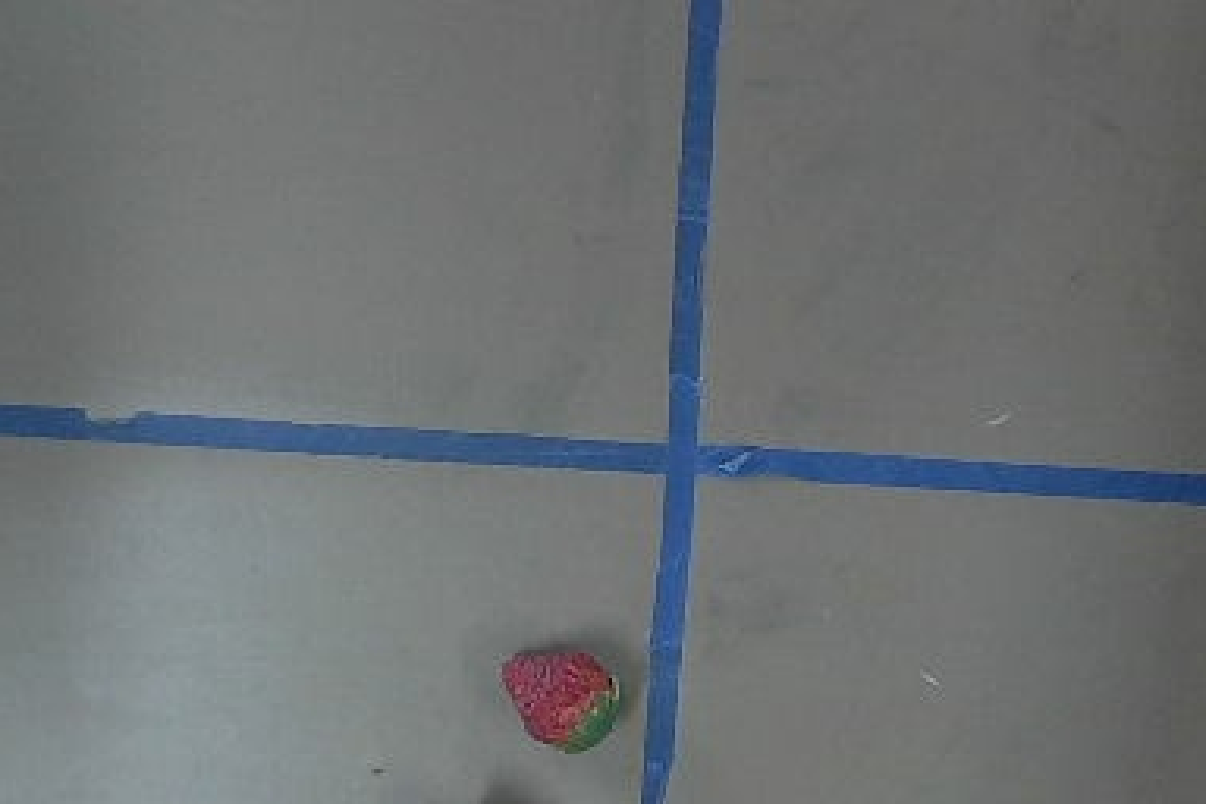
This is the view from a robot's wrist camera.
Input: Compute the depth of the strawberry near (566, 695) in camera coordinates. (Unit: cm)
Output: roughly 45.3cm
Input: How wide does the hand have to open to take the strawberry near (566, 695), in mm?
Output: roughly 31mm
